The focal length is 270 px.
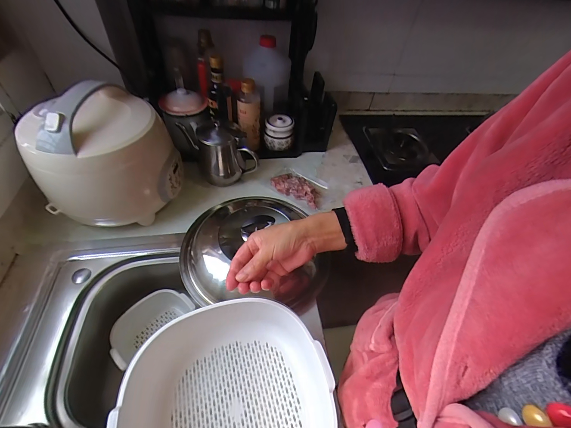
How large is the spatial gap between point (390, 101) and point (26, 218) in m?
1.115

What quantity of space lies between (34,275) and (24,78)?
1.376ft

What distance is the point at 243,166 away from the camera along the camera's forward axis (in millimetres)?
707

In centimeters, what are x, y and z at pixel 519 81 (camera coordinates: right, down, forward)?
(90.1, -50.9, 105.6)

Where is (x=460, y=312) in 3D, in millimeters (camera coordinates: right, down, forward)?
(106, 60, 167)

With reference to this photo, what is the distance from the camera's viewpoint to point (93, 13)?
1.867 feet

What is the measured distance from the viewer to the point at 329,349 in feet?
3.887

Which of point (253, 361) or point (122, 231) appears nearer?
point (253, 361)

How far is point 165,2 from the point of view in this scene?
60.9cm

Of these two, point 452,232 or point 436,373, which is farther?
point 452,232

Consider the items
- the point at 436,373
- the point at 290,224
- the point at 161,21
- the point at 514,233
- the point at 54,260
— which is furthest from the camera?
the point at 161,21

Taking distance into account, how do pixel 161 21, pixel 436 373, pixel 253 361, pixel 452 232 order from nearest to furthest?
pixel 436 373
pixel 452 232
pixel 253 361
pixel 161 21

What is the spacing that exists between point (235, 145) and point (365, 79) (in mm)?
583

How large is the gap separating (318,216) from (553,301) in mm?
272

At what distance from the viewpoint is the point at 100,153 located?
1.544ft

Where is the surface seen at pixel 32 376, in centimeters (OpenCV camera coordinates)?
(-38.9, 24.9, 42.3)

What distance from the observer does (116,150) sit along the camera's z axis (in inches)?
19.24

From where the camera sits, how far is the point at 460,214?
0.716 feet

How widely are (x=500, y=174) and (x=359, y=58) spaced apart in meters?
0.833

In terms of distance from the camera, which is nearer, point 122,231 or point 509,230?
point 509,230

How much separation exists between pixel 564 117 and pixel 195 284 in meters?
0.535

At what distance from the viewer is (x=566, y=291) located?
128 mm

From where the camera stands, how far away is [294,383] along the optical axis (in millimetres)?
421
